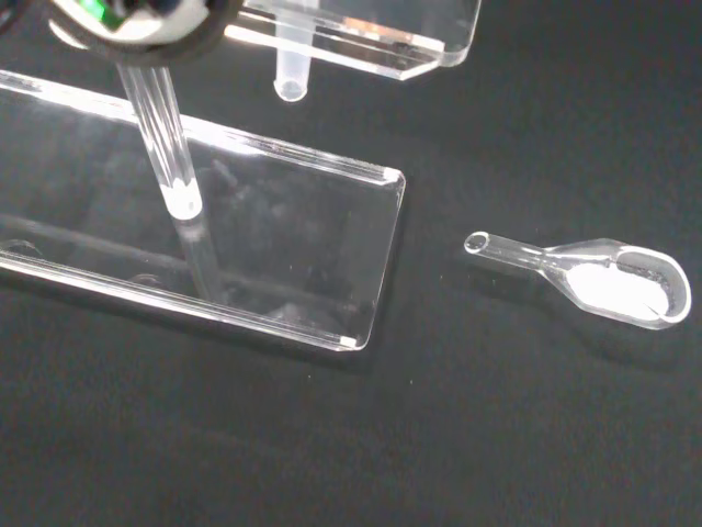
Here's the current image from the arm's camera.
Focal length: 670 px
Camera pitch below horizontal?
66°
